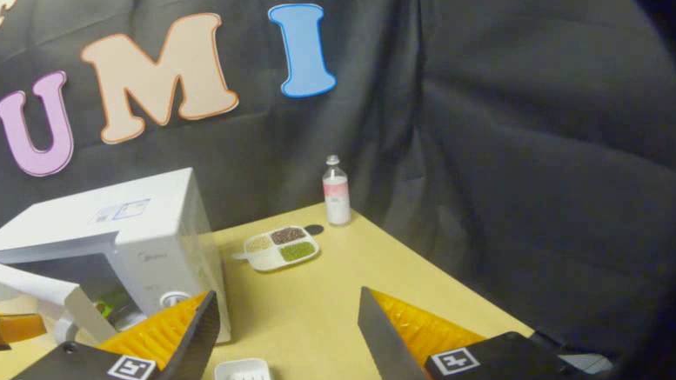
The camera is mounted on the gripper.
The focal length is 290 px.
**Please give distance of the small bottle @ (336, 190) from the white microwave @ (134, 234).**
It comes to 462 millimeters.

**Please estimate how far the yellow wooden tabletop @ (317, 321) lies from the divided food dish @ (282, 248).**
About 232 millimeters, straight-line.

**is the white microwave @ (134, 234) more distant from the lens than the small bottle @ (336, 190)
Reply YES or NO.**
NO

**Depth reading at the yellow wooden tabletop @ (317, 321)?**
The yellow wooden tabletop @ (317, 321) sits about 399 millimeters away.

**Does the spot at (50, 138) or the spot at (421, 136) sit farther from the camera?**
I'd go with the spot at (421, 136).

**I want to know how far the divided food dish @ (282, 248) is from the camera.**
That's 590 millimeters.

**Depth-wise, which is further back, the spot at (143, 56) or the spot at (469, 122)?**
It would be the spot at (469, 122).

